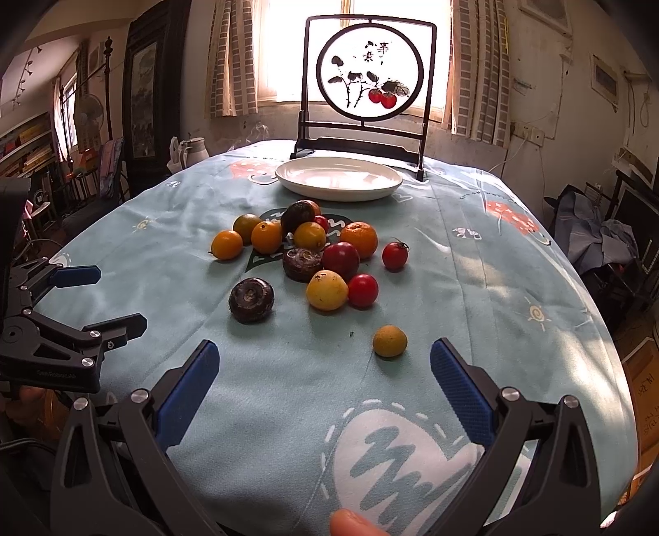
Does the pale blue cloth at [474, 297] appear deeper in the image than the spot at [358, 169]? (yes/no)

no

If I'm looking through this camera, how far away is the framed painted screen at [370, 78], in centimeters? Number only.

52.3

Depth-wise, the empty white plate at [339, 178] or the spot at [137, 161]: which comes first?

empty white plate at [339, 178]

